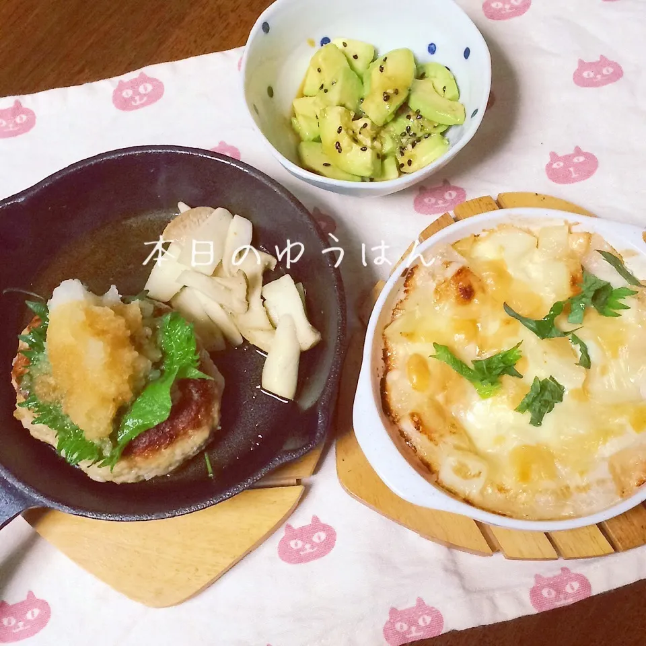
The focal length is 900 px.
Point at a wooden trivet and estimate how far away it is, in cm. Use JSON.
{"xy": [177, 540], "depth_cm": 42.1}
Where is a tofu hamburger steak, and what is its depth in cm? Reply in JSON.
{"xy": [114, 383], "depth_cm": 38.9}
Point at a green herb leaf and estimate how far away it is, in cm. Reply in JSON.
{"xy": [53, 410], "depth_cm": 40.4}
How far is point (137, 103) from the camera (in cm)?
47.9
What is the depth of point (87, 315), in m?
0.39
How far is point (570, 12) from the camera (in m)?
0.48
